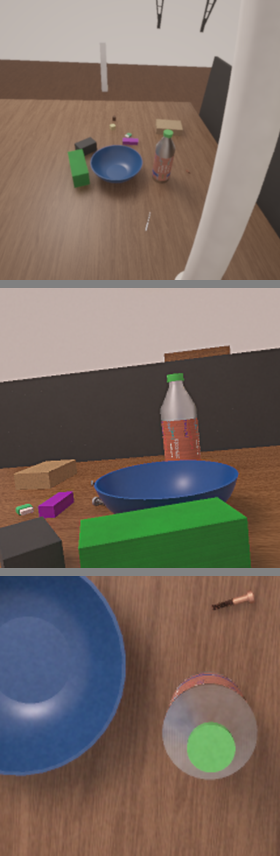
Comparing how far the bolt near (x=236, y=601) and the bottle near (x=210, y=736) are from the camera, the farther is the bolt.
The z-distance from the camera to the bowl near (x=13, y=660) is 65 centimeters.
Relative to the camera, point (x=238, y=609) sits at a depth of 63 centimeters.
Point (x=36, y=630) lies at roughly 64 centimeters from the camera.
Point (x=252, y=851) has a depth from the camera of 65 centimeters.
The distance from the camera to point (x=53, y=798) comes out to 66 centimeters.
From the viewpoint of this photo, point (x=99, y=580) is 63 centimeters away.
